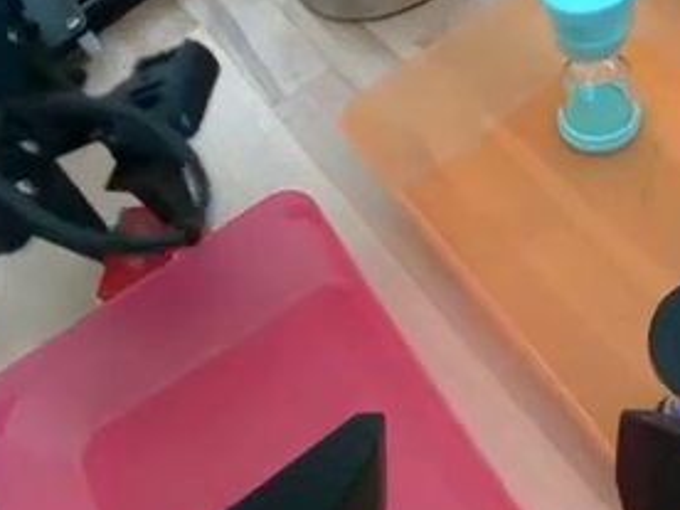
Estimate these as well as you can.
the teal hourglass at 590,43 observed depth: 350 mm.
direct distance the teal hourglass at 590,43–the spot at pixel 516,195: 94 mm.
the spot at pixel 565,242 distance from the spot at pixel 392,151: 119 mm.
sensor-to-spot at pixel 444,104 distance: 462 mm.
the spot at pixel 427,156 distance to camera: 452 mm.
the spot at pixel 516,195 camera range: 418 mm.
